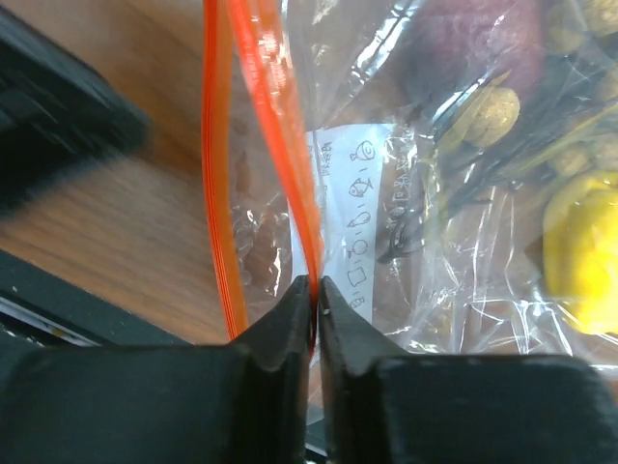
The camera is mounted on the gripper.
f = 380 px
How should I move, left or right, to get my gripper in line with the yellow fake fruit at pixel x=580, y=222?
Right.

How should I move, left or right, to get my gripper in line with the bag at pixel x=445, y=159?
Right.

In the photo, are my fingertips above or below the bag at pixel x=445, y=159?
Below.

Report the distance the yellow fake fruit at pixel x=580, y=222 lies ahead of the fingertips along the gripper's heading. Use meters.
0.058 m.

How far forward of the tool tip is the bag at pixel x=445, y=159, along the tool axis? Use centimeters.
8.3 cm.

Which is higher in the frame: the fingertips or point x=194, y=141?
Point x=194, y=141.

